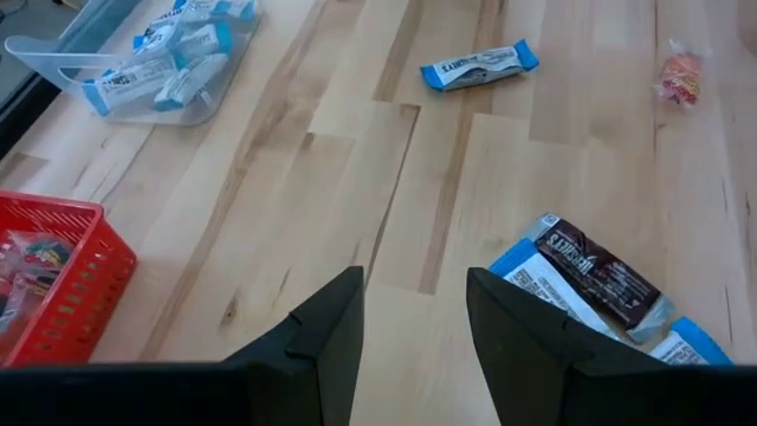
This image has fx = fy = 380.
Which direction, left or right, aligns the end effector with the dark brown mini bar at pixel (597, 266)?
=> right
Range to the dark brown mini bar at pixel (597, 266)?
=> 227 millimeters
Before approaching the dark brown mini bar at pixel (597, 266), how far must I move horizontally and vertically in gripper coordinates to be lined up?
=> right 118 millimeters, then down 50 millimeters
